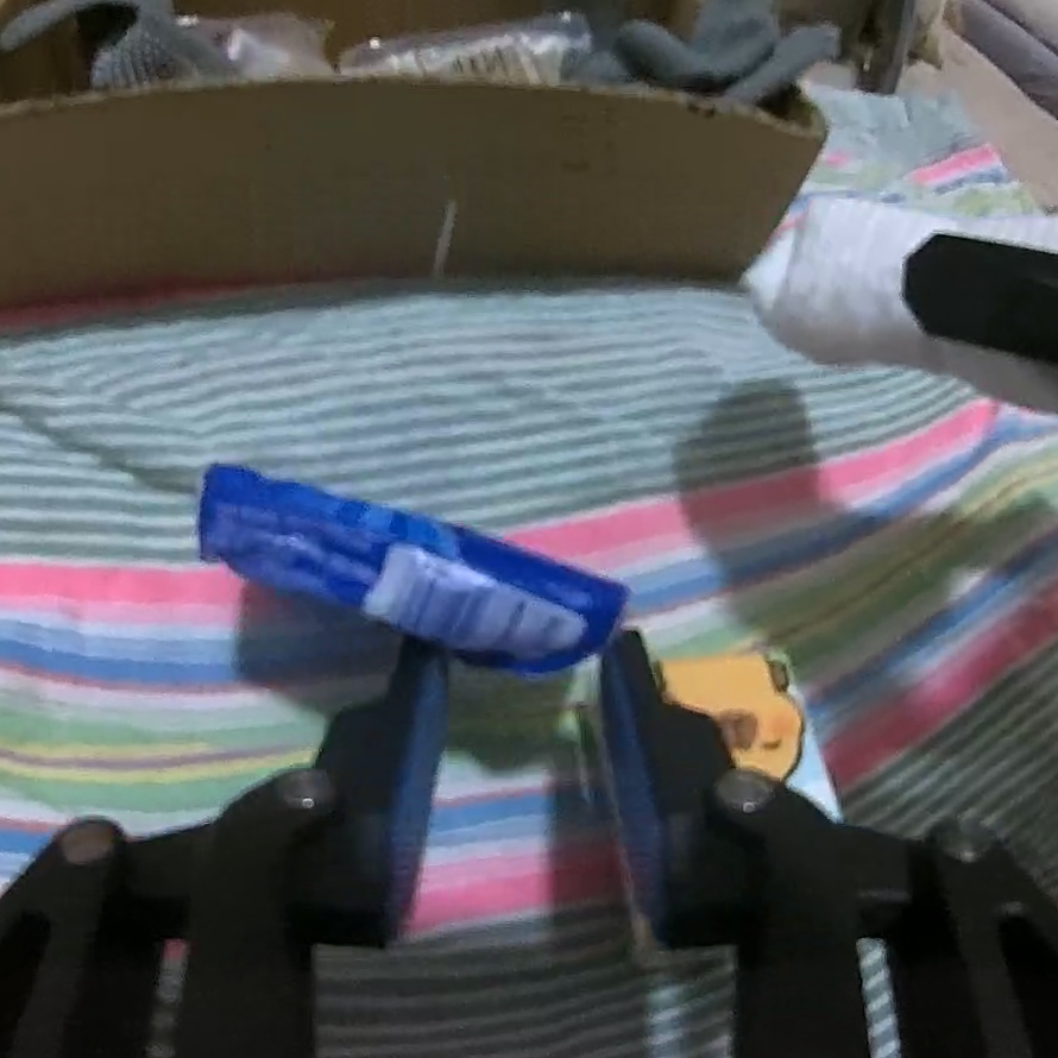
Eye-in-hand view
Query: For a two-finger grasp, how wide is the blue tissue packet? A rough figure will do. Reply in plain English.
Result: To grasp the blue tissue packet, the gripper must open about 17 millimeters.
Query: Tell me the actual length of the blue tissue packet. A rough figure will do. Reply in plain English.
Result: At full length, the blue tissue packet measures close to 68 millimeters.
Query: From the cardboard box at (63,194), how far is the pillow at (1055,86)? A rough figure will do. Reply in plain English.
Result: The distance from the cardboard box at (63,194) to the pillow at (1055,86) is 1334 millimeters.
Query: Find the distance between the pillow at (1055,86) and the camera. A rough figure will do. Reply in plain English.
Result: Relative to the camera, the pillow at (1055,86) sits at a depth of 828 millimeters.
